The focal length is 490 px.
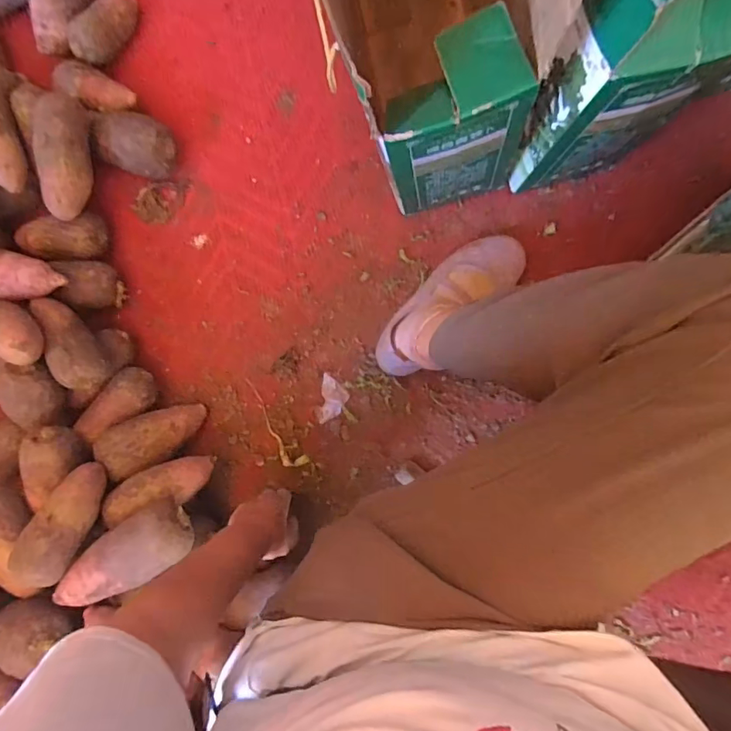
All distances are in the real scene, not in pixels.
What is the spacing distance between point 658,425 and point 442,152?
326mm

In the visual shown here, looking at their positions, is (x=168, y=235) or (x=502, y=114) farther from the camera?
(x=168, y=235)

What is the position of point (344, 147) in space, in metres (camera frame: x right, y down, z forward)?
(-0.036, -0.300, 0.691)

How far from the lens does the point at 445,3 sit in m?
0.679

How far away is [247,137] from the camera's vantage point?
2.278 feet

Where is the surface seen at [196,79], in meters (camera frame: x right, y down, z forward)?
(-0.248, -0.410, 0.695)

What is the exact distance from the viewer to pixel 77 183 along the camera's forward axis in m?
0.605

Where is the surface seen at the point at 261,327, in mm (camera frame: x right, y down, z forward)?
(-157, -55, 702)

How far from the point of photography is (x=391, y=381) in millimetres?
695

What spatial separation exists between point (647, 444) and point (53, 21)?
84.0 cm

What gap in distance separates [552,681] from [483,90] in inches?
17.37

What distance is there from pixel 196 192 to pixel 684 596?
876 mm

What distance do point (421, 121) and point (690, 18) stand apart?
8.19 inches

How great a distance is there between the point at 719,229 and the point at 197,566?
2.144 feet

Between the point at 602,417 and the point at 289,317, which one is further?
the point at 289,317

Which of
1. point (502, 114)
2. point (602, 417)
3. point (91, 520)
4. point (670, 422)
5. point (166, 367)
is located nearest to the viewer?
point (670, 422)

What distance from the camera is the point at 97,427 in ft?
2.043

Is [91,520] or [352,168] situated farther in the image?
[352,168]

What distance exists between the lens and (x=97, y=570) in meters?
0.515

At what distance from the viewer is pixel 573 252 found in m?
0.712

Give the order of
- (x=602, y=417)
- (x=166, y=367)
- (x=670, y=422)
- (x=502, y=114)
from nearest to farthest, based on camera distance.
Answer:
(x=670, y=422) → (x=602, y=417) → (x=502, y=114) → (x=166, y=367)

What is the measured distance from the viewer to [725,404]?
291mm

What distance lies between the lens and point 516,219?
694 millimetres
